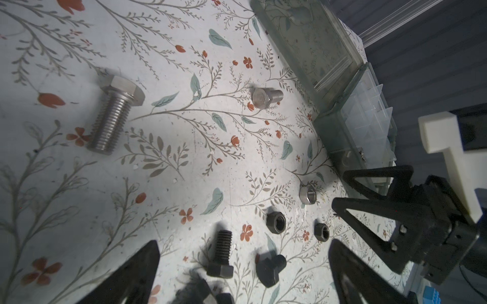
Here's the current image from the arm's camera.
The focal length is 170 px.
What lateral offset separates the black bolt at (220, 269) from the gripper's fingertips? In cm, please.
1.7 cm left
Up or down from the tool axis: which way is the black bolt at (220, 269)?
down
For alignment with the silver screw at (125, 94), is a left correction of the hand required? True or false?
true
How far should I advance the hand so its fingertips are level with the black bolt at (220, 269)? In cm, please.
2.1 cm
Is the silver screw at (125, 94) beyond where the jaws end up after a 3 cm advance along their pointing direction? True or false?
true
